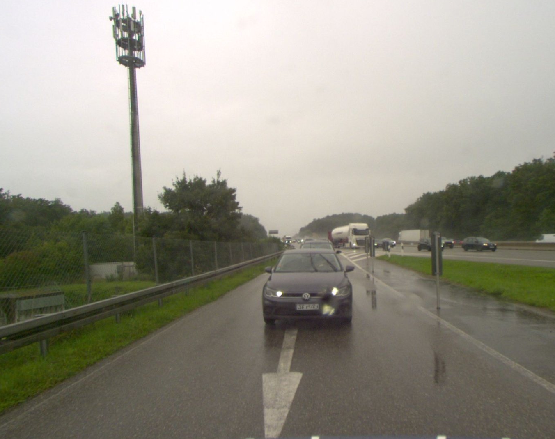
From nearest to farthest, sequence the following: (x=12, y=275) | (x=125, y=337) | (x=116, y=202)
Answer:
1. (x=125, y=337)
2. (x=12, y=275)
3. (x=116, y=202)

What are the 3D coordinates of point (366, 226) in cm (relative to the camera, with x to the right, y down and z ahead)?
(1365, 110, 5563)

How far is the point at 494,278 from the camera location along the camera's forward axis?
13837 millimetres

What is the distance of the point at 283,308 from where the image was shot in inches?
254

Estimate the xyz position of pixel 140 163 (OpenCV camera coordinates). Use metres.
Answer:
(-23.02, -9.31, 67.78)

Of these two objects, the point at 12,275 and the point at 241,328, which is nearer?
the point at 241,328

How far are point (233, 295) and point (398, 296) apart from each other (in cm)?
545

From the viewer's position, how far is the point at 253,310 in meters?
9.60

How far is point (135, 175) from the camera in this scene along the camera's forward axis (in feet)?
221

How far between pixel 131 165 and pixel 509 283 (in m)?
64.7

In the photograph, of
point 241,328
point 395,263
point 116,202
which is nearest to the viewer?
point 241,328

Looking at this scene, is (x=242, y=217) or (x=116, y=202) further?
(x=116, y=202)

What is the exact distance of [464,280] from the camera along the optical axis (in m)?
13.1

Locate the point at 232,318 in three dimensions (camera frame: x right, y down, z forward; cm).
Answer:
(-101, 229, 863)

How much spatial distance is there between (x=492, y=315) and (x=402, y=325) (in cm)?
219

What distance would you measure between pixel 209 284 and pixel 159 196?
654 inches

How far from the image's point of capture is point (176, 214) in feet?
94.6

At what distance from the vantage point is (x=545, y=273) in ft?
41.5

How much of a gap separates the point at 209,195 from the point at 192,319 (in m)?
18.4

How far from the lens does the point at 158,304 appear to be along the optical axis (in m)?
8.43

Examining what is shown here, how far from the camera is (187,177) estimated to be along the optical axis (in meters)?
27.1

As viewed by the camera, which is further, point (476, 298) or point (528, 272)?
point (528, 272)

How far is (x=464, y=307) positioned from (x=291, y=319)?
4919mm
